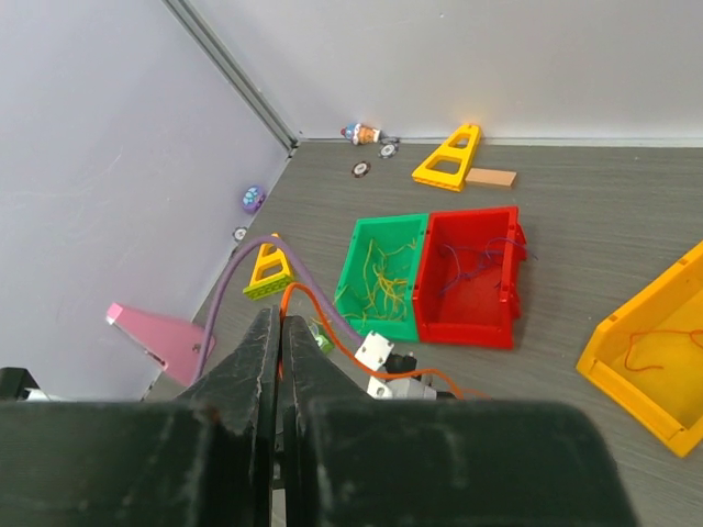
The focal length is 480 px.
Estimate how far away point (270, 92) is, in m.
1.034
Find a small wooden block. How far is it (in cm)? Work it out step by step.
Pixel: (490, 178)
Edges: (467, 176), (513, 180)
Apparent span = √((513 − 467)² + (180 − 176)²) = 46 px
True span ≈ 7.1 cm
Depth = focal length × true span ÷ apparent span = 480 × 7.1 ÷ 46 = 74.1 cm
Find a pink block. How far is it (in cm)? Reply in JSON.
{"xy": [169, 337], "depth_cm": 85.3}
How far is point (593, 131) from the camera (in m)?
0.690
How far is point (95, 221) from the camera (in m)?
0.882
